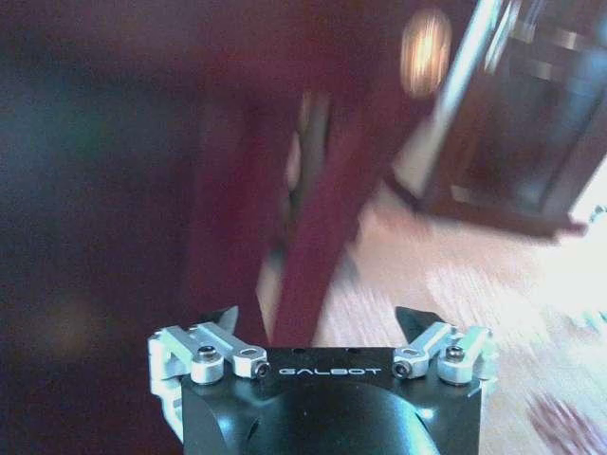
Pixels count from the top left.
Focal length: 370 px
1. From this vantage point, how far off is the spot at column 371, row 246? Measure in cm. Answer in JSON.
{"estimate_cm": 155.3}
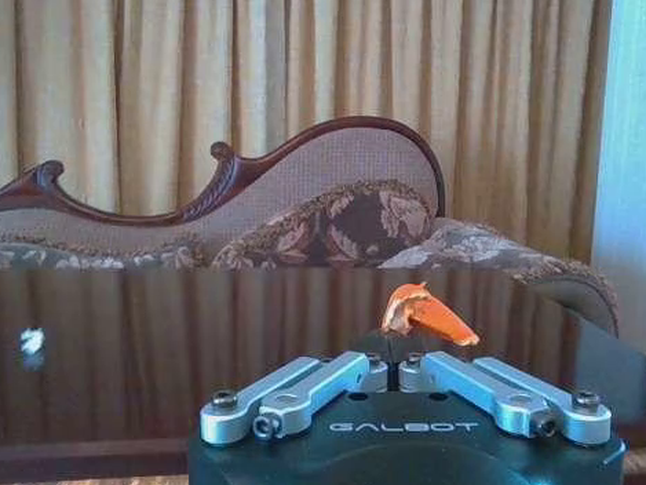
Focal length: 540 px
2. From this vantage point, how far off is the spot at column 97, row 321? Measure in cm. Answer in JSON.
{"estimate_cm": 53.9}
